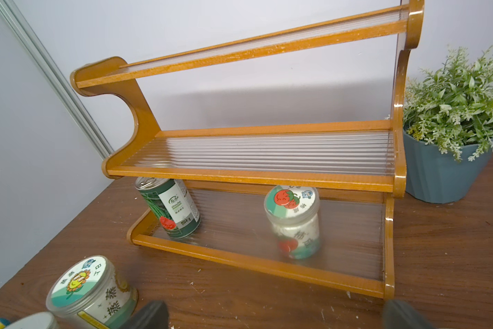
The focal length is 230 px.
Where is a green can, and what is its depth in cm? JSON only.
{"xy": [168, 198], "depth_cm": 41.5}
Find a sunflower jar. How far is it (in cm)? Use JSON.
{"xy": [91, 299], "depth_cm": 32.7}
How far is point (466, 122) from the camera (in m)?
0.332
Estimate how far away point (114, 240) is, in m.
0.540
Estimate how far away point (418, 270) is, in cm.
33.7
